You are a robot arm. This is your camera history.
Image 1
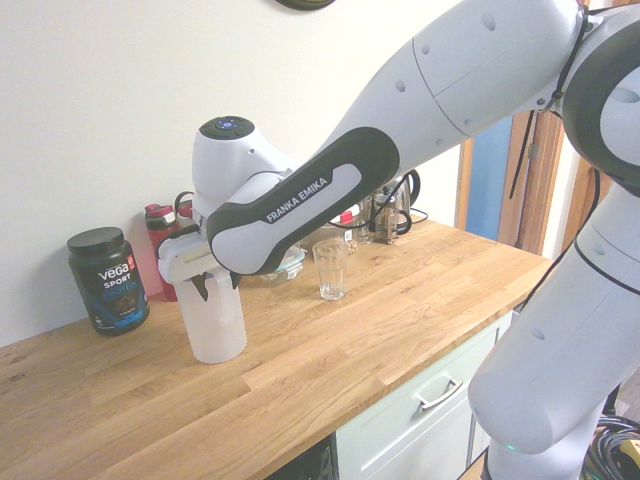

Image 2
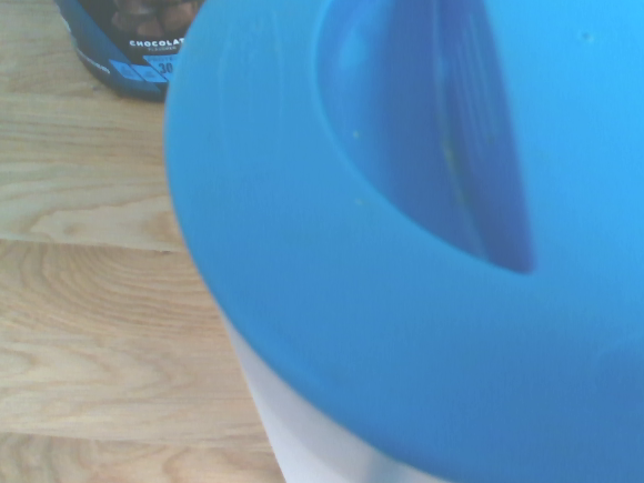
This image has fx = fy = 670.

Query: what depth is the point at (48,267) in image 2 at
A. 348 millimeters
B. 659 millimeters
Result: A. 348 millimeters
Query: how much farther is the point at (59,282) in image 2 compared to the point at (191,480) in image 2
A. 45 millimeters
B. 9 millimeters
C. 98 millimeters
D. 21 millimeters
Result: A. 45 millimeters
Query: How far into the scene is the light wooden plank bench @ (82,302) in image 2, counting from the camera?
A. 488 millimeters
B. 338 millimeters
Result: B. 338 millimeters
